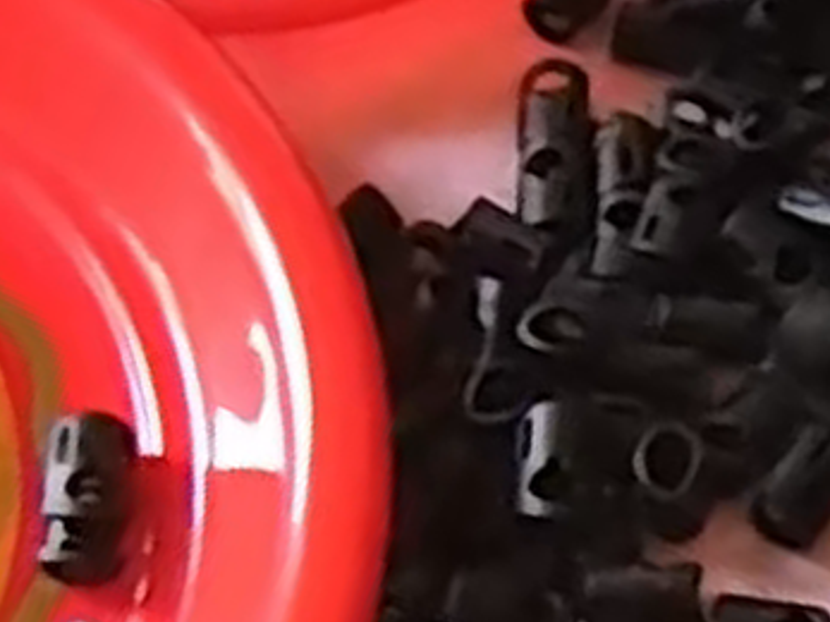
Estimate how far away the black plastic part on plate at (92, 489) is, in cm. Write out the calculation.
Edge pixels: (92, 411), (80, 587)
True size: about 2.9 cm
Size in pixels = sqrt((92 - 80)^2 + (587 - 411)^2) = 176 px
Focal length: about 1890 px
Distance from the camera = focal length * true size / size in pixels = 1890 * 2.9 / 176 = 31.1 cm
